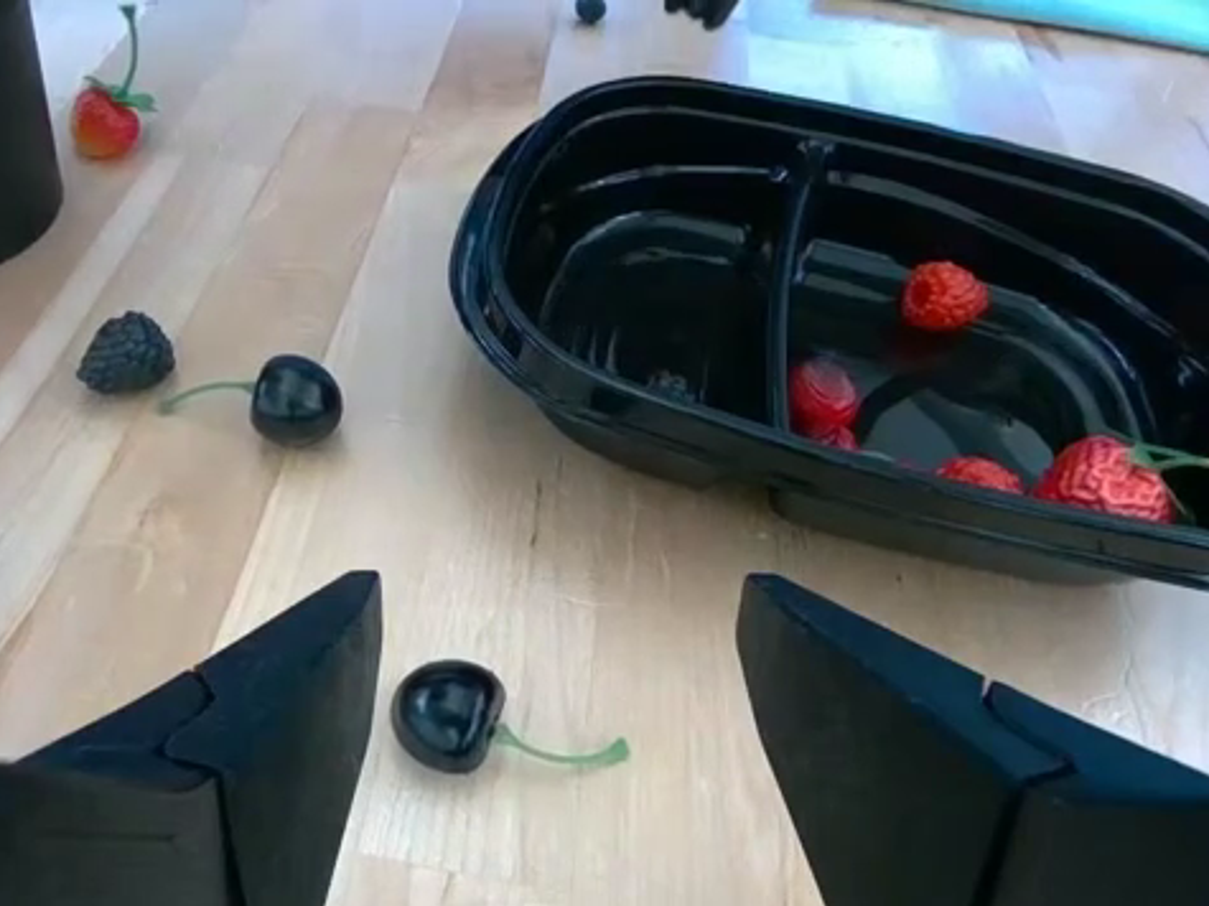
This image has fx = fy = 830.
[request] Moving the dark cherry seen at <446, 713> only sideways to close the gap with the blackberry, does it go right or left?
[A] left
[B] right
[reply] A
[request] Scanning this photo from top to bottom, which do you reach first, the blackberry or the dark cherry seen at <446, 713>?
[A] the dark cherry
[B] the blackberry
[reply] B
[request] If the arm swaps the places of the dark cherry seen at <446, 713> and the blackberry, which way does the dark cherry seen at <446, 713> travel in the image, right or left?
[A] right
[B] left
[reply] B
